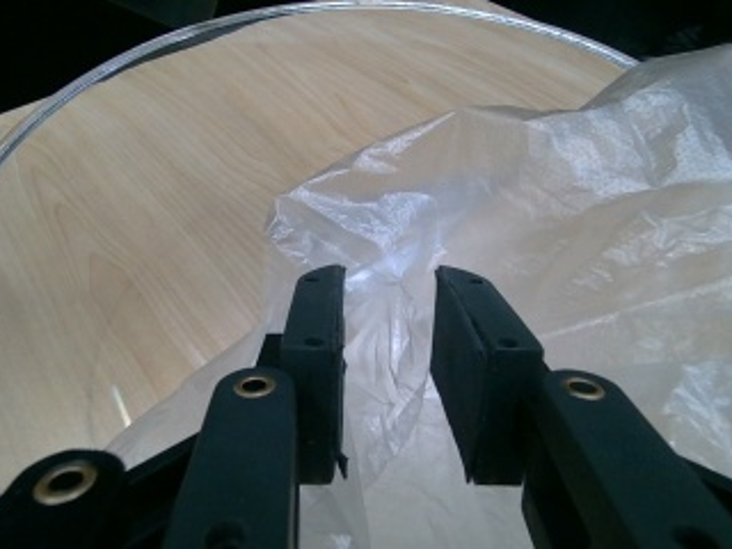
Pixel (287, 136) nearer to the lens than pixel (110, 232)?
[A] Yes [B] No

B

the depth at pixel (172, 255)?
[A] 8.2 in [B] 11.7 in

B

What's the depth to pixel (188, 174)?
[A] 13.5 in [B] 9.6 in

A

Find the distance between pixel (563, 83) and the camera.
[A] 8.7 in [B] 16.8 in

B

Which of pixel (524, 67) or pixel (673, 387) is the shorter distance from the camera?
[A] pixel (524, 67) [B] pixel (673, 387)

B

Q: distance between pixel (524, 67) and pixel (563, 83)?
[A] 0.6 in [B] 0.9 in [C] 2.4 in [D] 1.5 in

D

